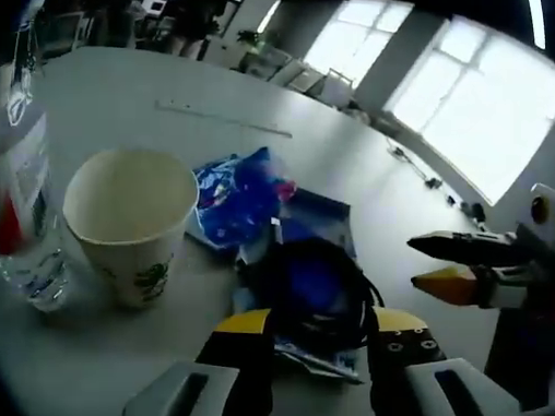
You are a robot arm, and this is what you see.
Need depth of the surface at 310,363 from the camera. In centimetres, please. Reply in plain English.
By my estimate, the surface at 310,363 is 12.3 cm from the camera.
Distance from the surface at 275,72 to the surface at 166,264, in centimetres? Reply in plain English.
The surface at 275,72 lies at a distance from the surface at 166,264 of about 164.9 cm.
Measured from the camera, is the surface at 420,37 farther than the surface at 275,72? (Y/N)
Y
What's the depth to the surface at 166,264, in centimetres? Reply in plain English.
The distance from the camera to the surface at 166,264 is 10.8 cm.
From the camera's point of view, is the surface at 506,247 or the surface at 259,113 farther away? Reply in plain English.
From the camera's viewpoint, the farther of the surface at 259,113 and the surface at 506,247 is the surface at 259,113.
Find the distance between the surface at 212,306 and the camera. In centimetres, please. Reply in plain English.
From where the picture was taken, the surface at 212,306 is about 14.9 cm away.
